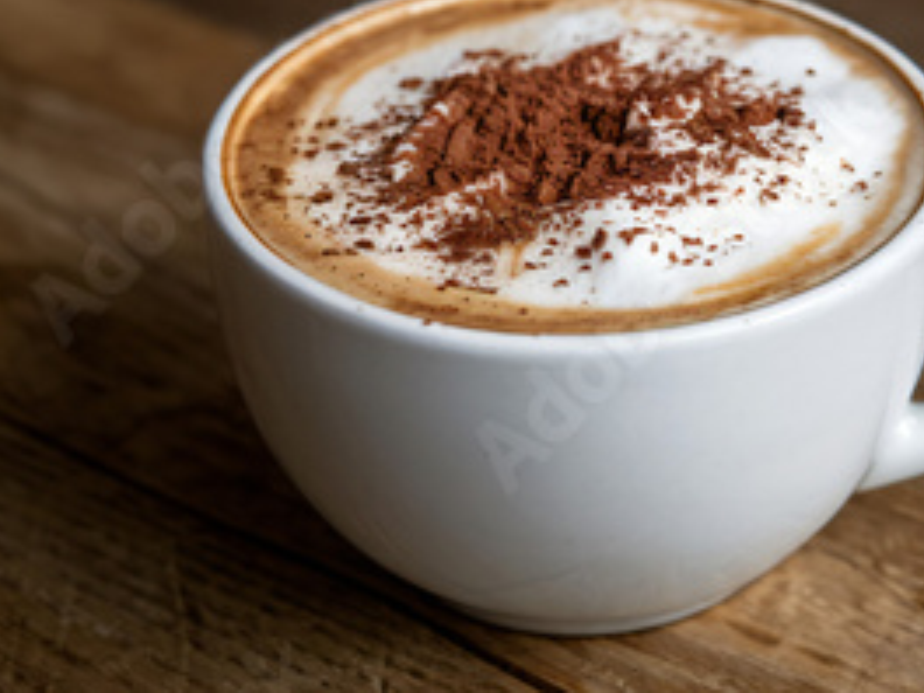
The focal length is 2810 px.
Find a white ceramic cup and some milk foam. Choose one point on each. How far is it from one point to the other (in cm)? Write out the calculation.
White ceramic cup: pixel (645, 407), depth ≈ 35.3 cm
Milk foam: pixel (635, 232), depth ≈ 36.6 cm
Gap in the image plane ≈ 2.2 cm
Depth gap = 36.6 - 35.3 = 1.3 cm
Total distance = √(gap in the image plane² + depth gap²) = √(2.2² + 1.3²) = 2.6 cm
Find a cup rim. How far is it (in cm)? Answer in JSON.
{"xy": [572, 341], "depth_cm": 34.7}
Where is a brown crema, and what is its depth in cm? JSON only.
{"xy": [540, 145], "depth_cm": 38.7}
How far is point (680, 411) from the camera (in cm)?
35.5
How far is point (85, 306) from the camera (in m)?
0.461
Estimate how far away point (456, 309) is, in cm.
35.7
